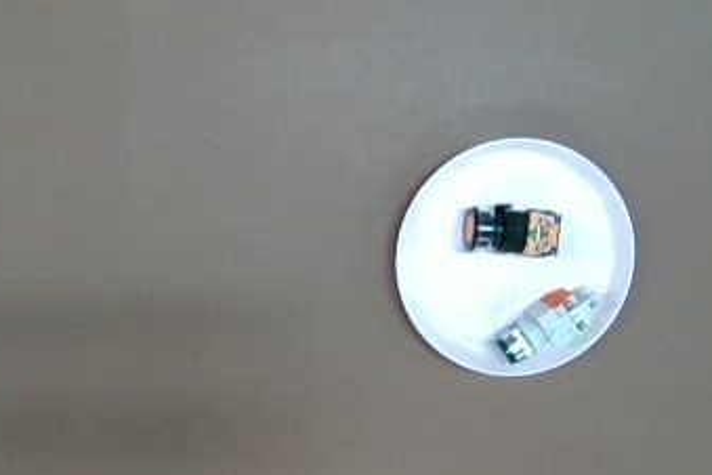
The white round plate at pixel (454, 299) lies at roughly 25.4 inches from the camera.
